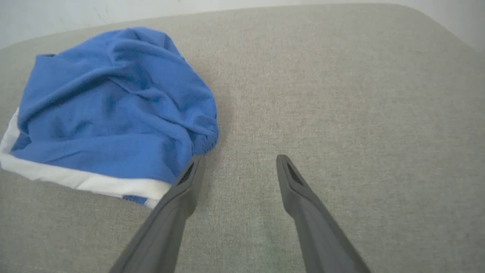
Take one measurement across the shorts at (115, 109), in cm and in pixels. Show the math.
True span ≈ 13.3 cm
Edges: (96, 193), (135, 27)
Span in the image = √((135 - 96)² + (193 - 27)²) = 171 px
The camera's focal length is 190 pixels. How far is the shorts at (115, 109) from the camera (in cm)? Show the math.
Distance = focal length × true span / span in the image = 190 × 13.3 / 171 = 14.8 cm
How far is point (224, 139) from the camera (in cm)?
17.9
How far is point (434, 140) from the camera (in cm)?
16.1
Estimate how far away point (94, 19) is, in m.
0.56
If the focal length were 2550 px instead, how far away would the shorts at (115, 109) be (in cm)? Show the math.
Distance = focal length × true span / span in the image = 2550 × 13.3 / 171 = 198.3 cm
